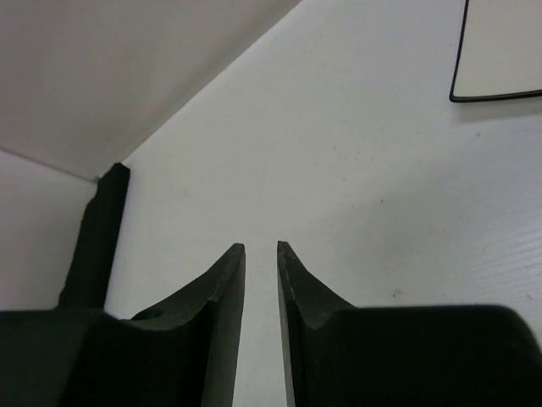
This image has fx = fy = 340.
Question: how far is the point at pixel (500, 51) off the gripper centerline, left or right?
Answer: Right by 18.6 centimeters.

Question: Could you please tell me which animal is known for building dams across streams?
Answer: The beaver

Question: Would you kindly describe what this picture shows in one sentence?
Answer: A dark two-fingered gripper is held over a mostly bare, pale surface, with a dark upright object at the left and part of a pale, dark-edged item at the upper right.

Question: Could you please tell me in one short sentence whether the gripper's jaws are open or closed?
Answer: The gripper's jaws are slightly open, with a gap between them.

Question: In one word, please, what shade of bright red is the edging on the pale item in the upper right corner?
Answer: Black

